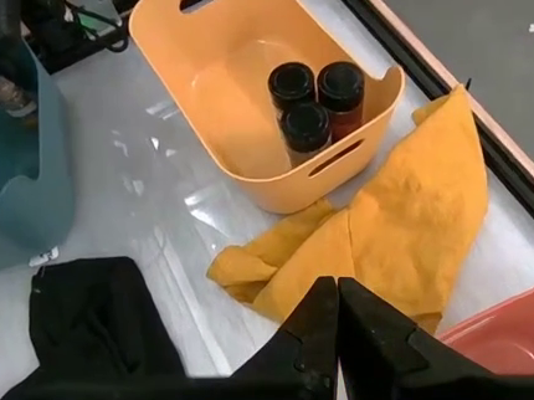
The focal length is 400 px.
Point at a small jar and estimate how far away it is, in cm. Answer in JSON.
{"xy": [339, 81], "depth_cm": 37.1}
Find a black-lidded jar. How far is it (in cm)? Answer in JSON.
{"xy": [289, 82], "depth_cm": 37.6}
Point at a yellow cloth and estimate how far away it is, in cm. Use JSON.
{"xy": [395, 241], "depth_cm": 38.9}
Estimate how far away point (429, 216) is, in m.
0.39
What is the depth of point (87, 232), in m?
0.47
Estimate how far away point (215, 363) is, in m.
0.40
